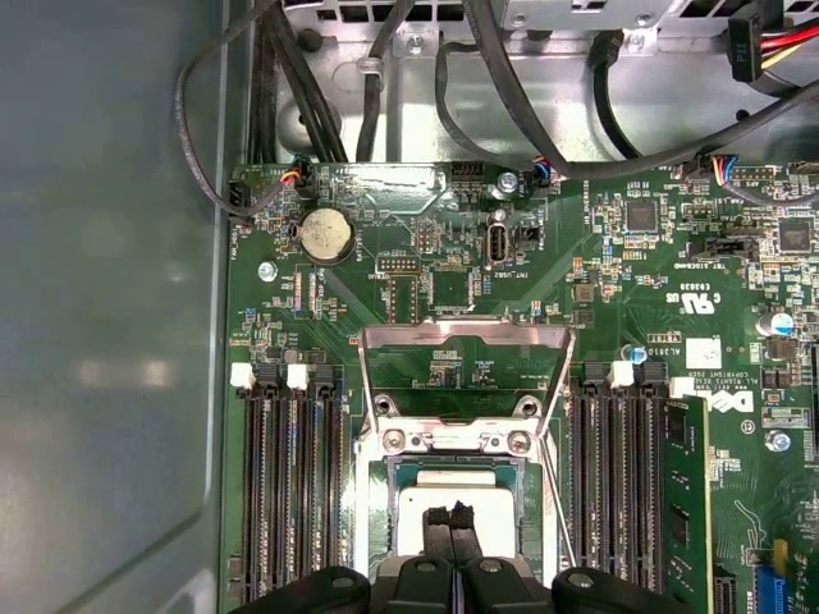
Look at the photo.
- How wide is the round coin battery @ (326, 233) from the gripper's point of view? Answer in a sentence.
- Side to side, the width of the round coin battery @ (326, 233) is about 2.3 cm.
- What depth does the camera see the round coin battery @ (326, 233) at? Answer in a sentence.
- The camera is separated from the round coin battery @ (326, 233) by 19.5 cm.
